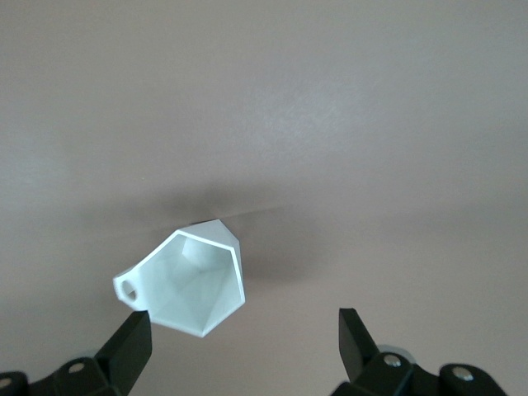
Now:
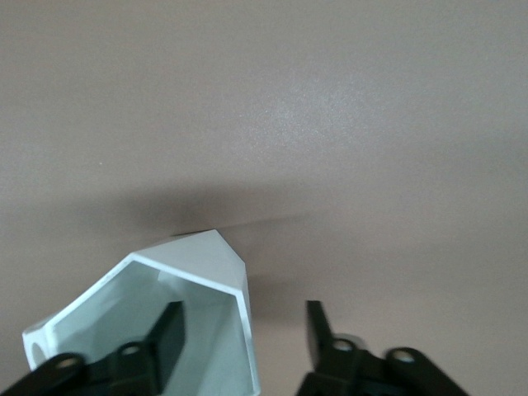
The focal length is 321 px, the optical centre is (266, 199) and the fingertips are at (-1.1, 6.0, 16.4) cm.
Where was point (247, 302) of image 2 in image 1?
[239, 262]
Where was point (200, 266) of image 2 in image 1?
[214, 237]
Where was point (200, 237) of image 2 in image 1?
[210, 223]
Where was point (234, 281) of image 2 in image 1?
[231, 246]
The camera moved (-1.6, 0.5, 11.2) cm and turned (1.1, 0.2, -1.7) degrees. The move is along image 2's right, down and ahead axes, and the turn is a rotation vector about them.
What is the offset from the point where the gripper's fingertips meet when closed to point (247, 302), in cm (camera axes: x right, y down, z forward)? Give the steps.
Match in image 1: (239, 262)
Lens distortion: small
With the camera's turn undone = (239, 262) rotated by (-1.1, -0.2, 1.7) degrees = (236, 268)
Parallax in y = 268 - 302 = -34 px
Pixels from centre = 268 - 199 = 69 px
Depth = (focal length · move down - pixels from centre · move ahead) / parallax = (321 · 0.5 - 69 · 11.2) / (-34) = (160.5 - 772.8) / (-34) = -612.3 / (-34) = 18.0 cm
Right of the camera = (x - centre x) · depth / focal length = (247 - 266) · 18.0 / 321 = -1.1 cm
Down from the camera = (y - centre y) · depth / focal length = (302 - 199) · 18.0 / 321 = 5.8 cm
Offset = (right, down, depth) - fingertips = (-1.1, 5.8, 18.0) - (-1.1, 6.0, 16.4) = (0.0, -0.2, 1.6) cm
Is that point where the fingertips would close? no
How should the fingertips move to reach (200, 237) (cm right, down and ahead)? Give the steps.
Match in image 1: (210, 223)
Lens distortion: small, but the point shifts too little to triangulate reliably
Estimated depth ≈ 19.7 cm
Right of the camera = (x - centre x) · depth / focal length = (200 - 266) · 19.7 / 321 = -4.1 cm
Down from the camera = (y - centre y) · depth / focal length = (237 - 199) · 19.7 / 321 = 2.3 cm
Offset = (right, down, depth) - fingertips = (-4.1, 2.3, 19.7) - (-1.1, 6.0, 16.4) = (-3.0, -3.7, 3.3) cm
Is that point where the fingertips would close? no
